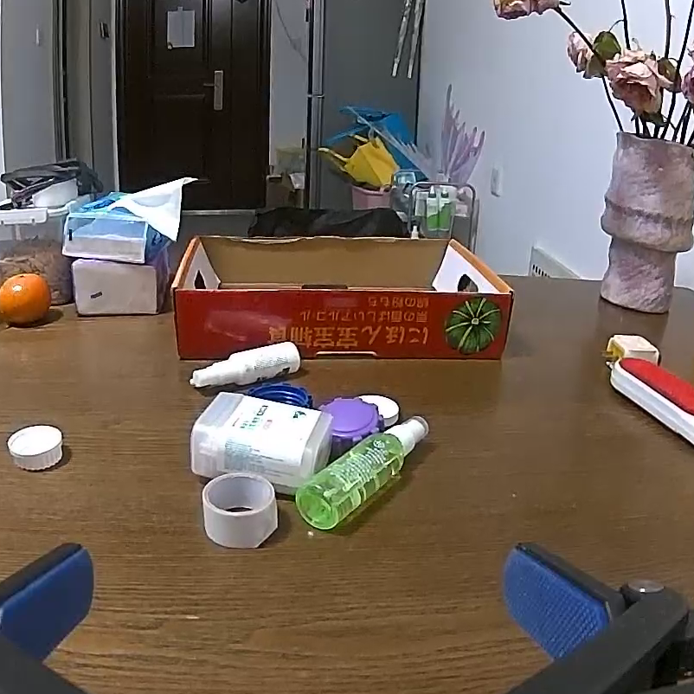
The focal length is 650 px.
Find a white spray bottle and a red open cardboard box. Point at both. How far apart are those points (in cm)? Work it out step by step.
White spray bottle: pixel (247, 363), depth ≈ 56.5 cm
Red open cardboard box: pixel (343, 324), depth ≈ 61.5 cm
Difference in the image plane ≈ 9.6 cm
Depth difference = 61.5 - 56.5 = 5.0 cm
Total distance = sqrt(difference in the image plane^2 + depth difference^2) = sqrt(9.6^2 + 5.0^2) = 10.8 cm
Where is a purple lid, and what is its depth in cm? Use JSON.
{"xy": [350, 415], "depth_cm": 48.2}
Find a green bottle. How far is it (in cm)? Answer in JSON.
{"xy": [357, 474], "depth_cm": 40.6}
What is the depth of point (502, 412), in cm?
54.2
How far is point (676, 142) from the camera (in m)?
0.696
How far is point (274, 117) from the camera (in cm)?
467.3
